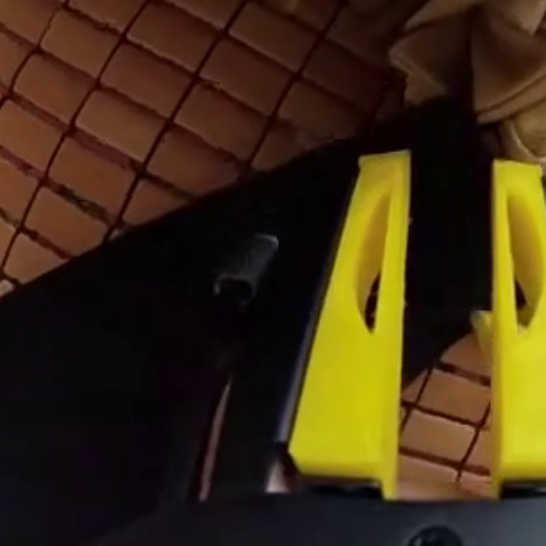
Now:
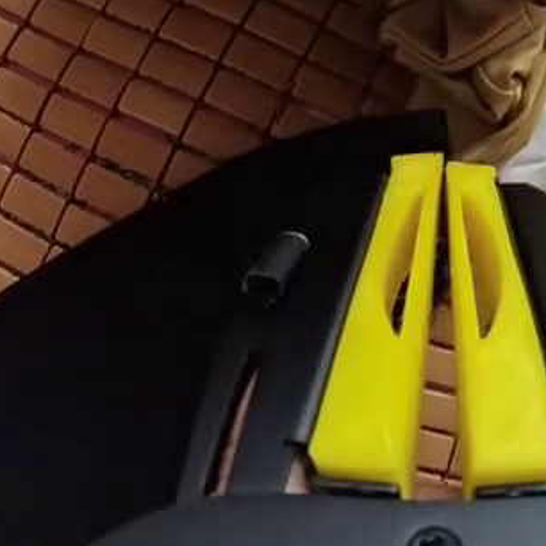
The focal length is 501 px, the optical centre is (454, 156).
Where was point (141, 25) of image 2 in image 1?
[109, 23]
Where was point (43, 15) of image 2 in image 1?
[0, 4]
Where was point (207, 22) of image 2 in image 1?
[186, 23]
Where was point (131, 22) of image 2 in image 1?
[97, 18]
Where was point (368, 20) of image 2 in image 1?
[375, 39]
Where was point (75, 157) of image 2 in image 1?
[27, 179]
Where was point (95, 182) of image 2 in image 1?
[47, 211]
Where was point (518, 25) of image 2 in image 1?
out of view
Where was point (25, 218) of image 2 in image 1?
out of view
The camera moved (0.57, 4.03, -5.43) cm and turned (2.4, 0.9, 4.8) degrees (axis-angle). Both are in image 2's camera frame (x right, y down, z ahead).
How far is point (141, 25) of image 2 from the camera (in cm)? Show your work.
Match in image 1: (109, 23)
Lens distortion: too large to triangulate
Depth ≈ 29.5 cm
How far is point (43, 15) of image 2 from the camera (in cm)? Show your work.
Match in image 1: (0, 4)
Lens distortion: too large to triangulate
Depth ≈ 26.9 cm
